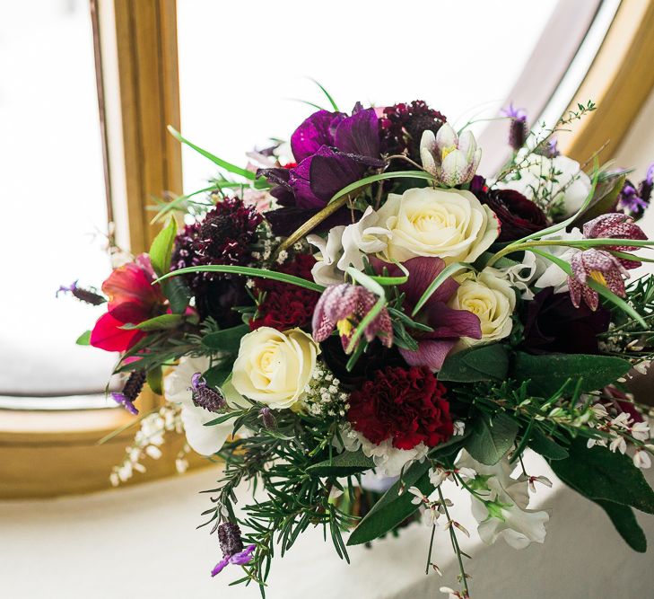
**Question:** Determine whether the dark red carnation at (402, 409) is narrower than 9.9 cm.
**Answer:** yes

